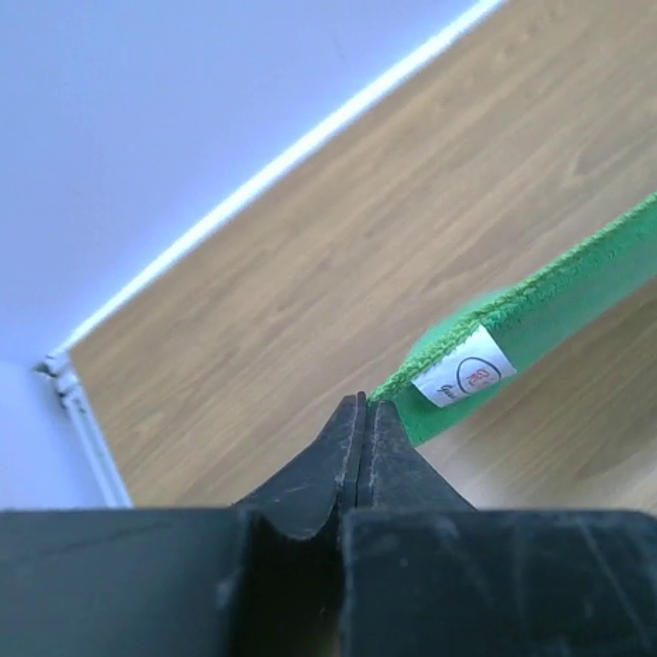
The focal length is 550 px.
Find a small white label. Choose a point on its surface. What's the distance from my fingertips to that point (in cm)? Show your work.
Where the fingertips would meet: at (369, 407), depth ≈ 14.9 cm
Small white label: at (476, 363), depth ≈ 15.6 cm
Ahead = object depth - fingertip depth = 15.6 - 14.9 = 0.7 cm
Right of the fingertips ≈ 3.0 cm
Down from the fingertips ≈ -1.2 cm
Distance = √(ahead² + right² + down²) = √(0.7² + 3.0² + (-1.2)²) = 3.3 cm
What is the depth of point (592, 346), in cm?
47.8
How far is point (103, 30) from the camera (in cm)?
43.9
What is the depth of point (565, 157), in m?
0.55
